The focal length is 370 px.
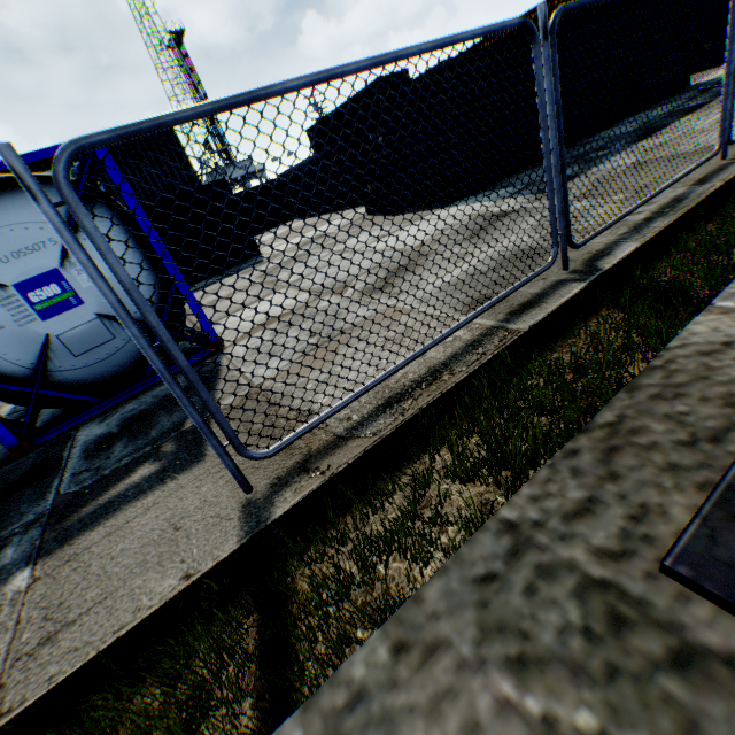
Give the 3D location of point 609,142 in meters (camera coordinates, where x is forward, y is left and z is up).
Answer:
(9.55, -6.29, 5.84)

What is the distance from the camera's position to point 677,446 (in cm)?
125

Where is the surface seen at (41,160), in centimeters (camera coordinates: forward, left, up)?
(428, 379, 241)

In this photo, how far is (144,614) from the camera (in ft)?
6.61

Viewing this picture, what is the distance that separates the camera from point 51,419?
561cm

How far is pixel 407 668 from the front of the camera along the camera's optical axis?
0.97m

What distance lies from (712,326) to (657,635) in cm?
147

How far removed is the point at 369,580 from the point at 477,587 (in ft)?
3.37

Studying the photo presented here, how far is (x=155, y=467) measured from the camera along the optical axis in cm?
332

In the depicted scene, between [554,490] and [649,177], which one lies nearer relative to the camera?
[554,490]

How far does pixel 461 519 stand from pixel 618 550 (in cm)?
100

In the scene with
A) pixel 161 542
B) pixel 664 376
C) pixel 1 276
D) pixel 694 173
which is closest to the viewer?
pixel 664 376

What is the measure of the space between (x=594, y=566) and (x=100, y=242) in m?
2.41

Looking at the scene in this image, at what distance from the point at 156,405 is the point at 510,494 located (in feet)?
14.0

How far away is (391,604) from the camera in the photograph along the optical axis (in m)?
1.69

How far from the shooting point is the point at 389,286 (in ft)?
18.1

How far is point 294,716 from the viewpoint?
38.2 inches

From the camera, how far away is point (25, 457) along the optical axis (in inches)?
182

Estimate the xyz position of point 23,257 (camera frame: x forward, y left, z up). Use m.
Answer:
(4.38, 4.10, 1.31)

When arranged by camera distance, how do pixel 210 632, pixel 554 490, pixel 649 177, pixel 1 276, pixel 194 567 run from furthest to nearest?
pixel 649 177 → pixel 1 276 → pixel 194 567 → pixel 210 632 → pixel 554 490

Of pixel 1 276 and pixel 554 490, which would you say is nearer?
pixel 554 490

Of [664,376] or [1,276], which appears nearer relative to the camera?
[664,376]

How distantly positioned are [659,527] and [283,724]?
1165 millimetres
